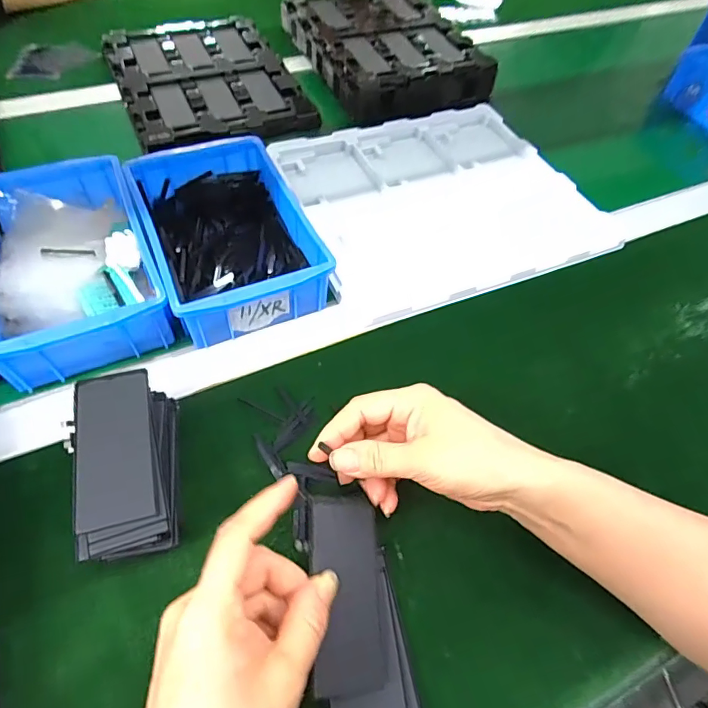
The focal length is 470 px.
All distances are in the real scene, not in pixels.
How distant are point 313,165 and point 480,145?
0.728 ft

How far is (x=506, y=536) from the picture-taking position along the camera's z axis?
0.326 m

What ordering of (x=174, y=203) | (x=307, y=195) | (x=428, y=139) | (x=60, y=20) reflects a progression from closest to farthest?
(x=174, y=203) → (x=307, y=195) → (x=428, y=139) → (x=60, y=20)

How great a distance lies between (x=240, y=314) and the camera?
0.389 meters

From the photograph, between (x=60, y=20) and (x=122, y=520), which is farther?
(x=60, y=20)

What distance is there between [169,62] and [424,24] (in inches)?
15.02

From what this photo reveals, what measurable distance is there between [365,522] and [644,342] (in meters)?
0.340

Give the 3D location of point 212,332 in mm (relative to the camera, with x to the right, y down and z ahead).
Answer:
(-117, -18, 388)

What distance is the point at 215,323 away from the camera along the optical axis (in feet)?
1.254

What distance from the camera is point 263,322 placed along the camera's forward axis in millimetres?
407

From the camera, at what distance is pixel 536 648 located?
29.3 centimetres

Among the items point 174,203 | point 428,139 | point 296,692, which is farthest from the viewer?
point 428,139

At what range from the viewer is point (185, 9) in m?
0.772

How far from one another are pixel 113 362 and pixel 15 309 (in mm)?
83

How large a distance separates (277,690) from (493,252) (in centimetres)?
42.0

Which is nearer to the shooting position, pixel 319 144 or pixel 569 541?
pixel 569 541

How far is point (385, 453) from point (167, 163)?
36.4 centimetres

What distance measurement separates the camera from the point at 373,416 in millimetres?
290

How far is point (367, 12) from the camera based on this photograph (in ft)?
2.413

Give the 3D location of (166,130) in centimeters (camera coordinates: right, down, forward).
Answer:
(-22.0, -26.2, 55.3)

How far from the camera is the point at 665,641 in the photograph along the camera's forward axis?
29.1 cm

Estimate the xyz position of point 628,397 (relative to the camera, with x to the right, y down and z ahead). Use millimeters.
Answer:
(231, 36, 397)

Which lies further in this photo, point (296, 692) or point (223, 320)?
point (223, 320)
